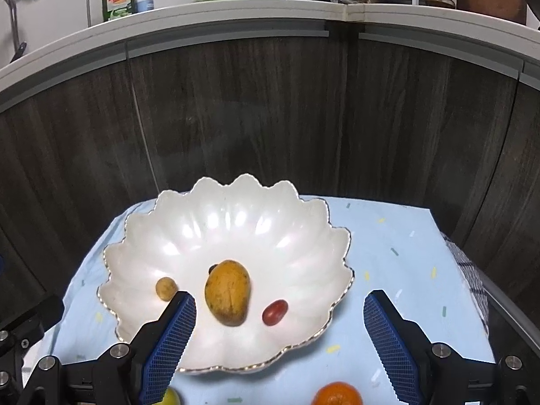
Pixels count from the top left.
- I'm wondering how far the table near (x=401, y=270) is from the white scalloped bowl near (x=230, y=225).
- 243 millimeters.
- how far away is the white scalloped bowl from the camera in this shot
- 390 millimeters.
- Ignore everything else; how wide is the mango?
- 50 millimeters.
- Camera distance of the table?
- 335 millimeters.
